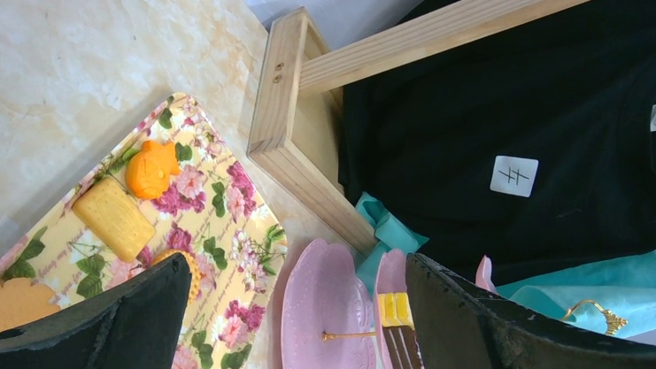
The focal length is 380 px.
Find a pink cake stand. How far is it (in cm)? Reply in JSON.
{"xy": [328, 367], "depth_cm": 51.0}
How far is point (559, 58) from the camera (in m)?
0.450
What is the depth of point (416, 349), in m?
0.411
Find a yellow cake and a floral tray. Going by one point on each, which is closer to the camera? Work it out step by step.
Yellow cake: pixel (106, 210), depth: about 26.5 cm
Floral tray: pixel (213, 219), depth: about 36.8 cm
Depths: 26.5 < 36.8
Closer: yellow cake
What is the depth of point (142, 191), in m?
0.286
